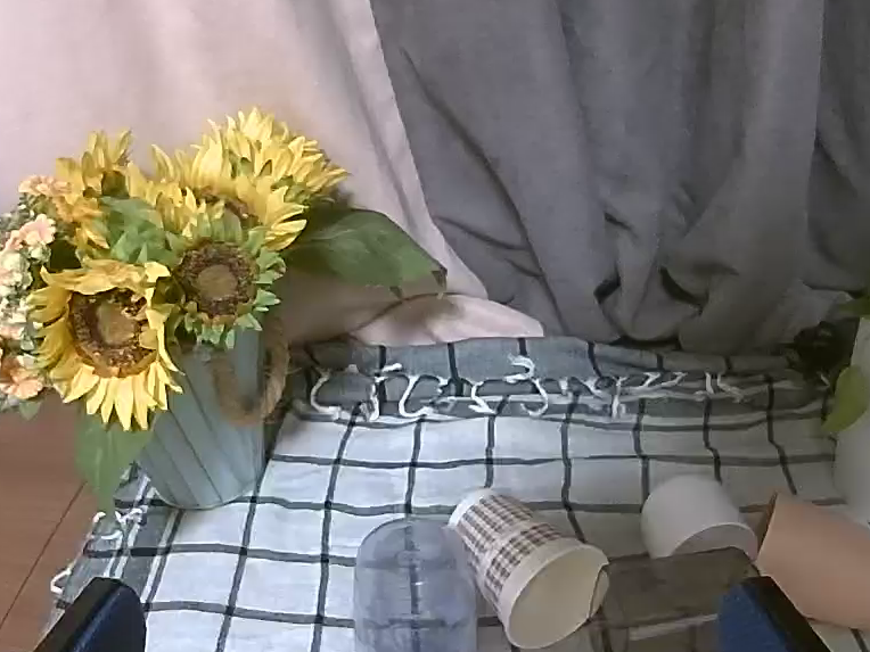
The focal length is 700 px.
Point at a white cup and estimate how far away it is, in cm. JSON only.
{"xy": [542, 579], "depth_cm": 37.2}
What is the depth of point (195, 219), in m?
0.361
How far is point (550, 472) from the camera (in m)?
0.530
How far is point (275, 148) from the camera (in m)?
0.413
